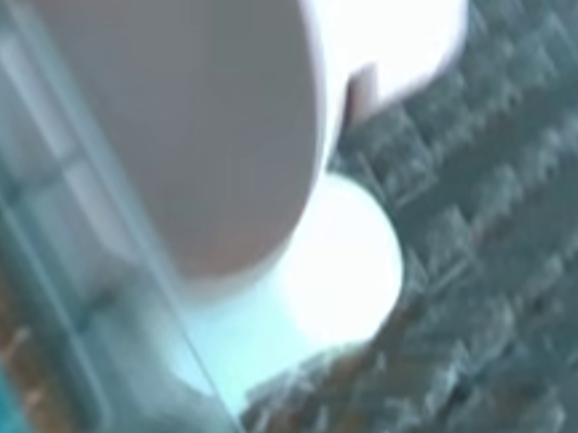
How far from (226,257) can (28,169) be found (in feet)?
0.28

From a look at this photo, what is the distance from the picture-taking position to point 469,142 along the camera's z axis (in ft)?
1.81

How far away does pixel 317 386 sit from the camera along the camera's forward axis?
445 millimetres

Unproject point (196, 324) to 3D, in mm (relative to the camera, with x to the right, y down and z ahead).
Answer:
(-33, 37, 301)

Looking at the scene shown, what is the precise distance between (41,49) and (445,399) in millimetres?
304

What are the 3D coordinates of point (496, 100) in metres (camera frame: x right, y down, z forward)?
(0.127, -0.074, 0.582)

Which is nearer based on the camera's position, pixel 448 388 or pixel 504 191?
pixel 448 388

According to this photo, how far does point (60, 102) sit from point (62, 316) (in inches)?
3.69

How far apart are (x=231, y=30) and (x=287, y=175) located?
4.4 centimetres

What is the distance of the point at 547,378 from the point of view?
1.661 ft

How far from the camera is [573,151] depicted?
2.006ft

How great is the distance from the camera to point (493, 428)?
1.565ft

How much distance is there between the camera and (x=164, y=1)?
25.8 cm

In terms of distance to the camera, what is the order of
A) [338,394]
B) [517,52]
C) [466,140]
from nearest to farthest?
1. [338,394]
2. [466,140]
3. [517,52]

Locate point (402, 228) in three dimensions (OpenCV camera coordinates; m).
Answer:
(0.060, 0.007, 0.500)

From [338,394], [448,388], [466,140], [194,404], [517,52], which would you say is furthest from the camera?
[517,52]

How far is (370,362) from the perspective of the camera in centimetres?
47.0

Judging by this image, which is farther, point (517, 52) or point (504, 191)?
point (517, 52)

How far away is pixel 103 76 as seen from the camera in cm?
28.6

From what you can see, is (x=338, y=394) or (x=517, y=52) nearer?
(x=338, y=394)

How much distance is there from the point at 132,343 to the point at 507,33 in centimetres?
38.4

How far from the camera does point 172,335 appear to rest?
31.1 cm

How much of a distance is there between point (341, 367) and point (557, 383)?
0.13 meters
